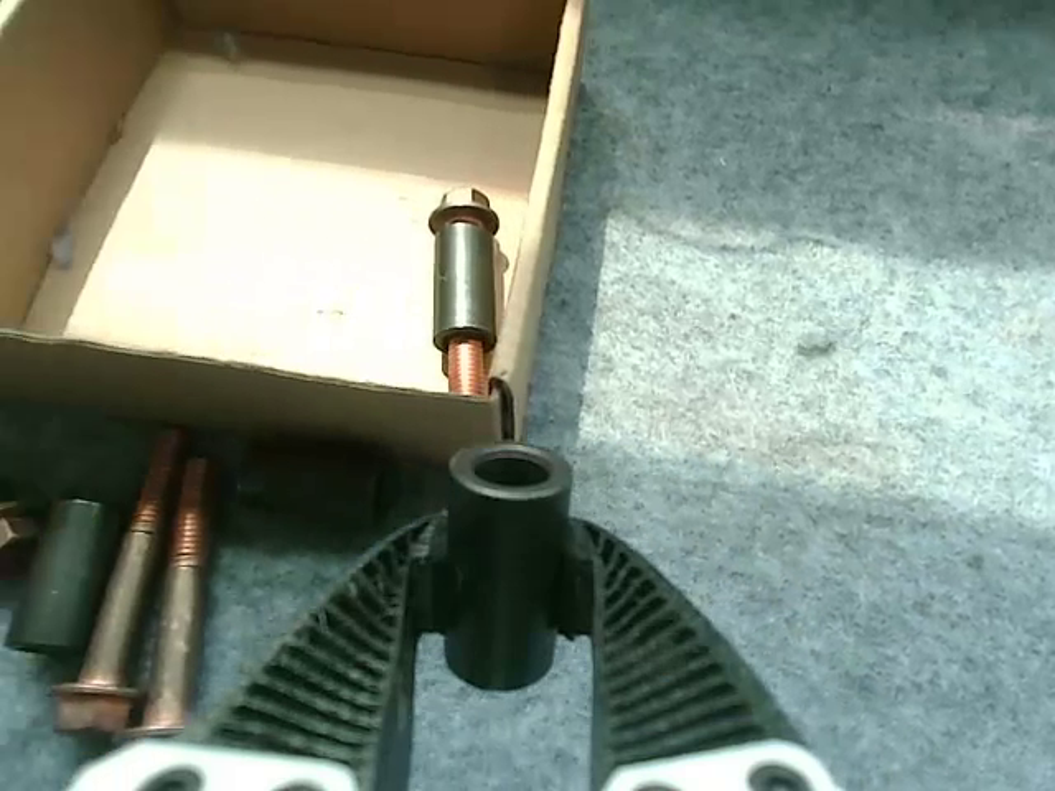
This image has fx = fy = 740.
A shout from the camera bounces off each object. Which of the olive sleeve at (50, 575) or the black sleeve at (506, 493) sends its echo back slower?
the olive sleeve
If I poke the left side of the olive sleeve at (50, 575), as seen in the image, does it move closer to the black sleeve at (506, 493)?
yes
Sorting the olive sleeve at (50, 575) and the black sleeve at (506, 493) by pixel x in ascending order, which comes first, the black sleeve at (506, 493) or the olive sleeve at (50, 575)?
the olive sleeve
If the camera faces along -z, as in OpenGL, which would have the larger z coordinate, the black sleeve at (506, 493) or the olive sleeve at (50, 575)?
the black sleeve
